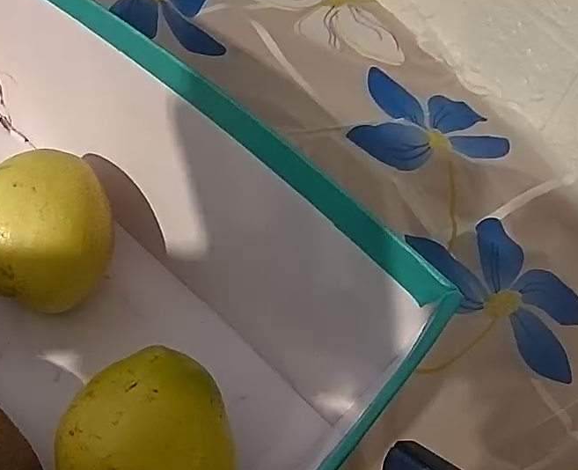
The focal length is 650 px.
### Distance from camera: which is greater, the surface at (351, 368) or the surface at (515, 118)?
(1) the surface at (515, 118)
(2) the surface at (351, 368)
1

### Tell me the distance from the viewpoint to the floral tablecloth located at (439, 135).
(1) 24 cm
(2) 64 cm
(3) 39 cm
3

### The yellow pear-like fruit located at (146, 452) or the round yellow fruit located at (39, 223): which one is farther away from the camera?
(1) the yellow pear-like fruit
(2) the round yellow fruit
2

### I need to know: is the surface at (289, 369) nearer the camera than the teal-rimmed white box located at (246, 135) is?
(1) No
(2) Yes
1

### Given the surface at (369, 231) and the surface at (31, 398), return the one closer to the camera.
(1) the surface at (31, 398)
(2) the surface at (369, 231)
2

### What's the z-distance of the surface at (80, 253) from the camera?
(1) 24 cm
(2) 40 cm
1

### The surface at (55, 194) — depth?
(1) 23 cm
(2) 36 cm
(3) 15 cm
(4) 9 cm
1

